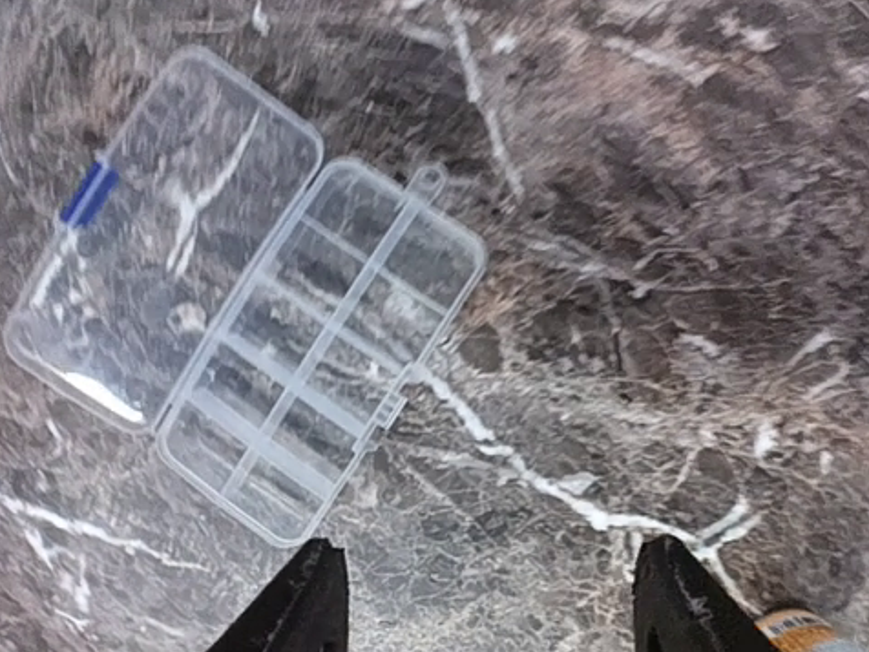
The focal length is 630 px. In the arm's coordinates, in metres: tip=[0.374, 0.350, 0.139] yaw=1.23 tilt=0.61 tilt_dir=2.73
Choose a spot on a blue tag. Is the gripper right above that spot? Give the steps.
Blue tag: pixel (101, 178)
Going straight down, the gripper lands at: (475, 455)
Gap right in the image ≈ -0.130 m
Gap up in the image ≈ 0.093 m
Image right, in the arm's axes = (cos(yaw), sin(yaw)) = (cos(1.23), sin(1.23)) = (0.334, 0.942)
Image up, in the arm's axes = (-sin(yaw), cos(yaw)) = (-0.942, 0.334)
Move = gap right · image right + gap up · image up = -0.130 · (0.334, 0.942) + 0.093 · (-0.942, 0.334) = (-0.131, -0.091) m
Target = tip + move = (0.374, 0.350) + (-0.131, -0.091) = (0.243, 0.259) m
Distance to move = √((-0.131)² + (-0.091)²) = 0.160 m
Lined up (within 0.02 m)? 0.160 ≥ 0.02, so no
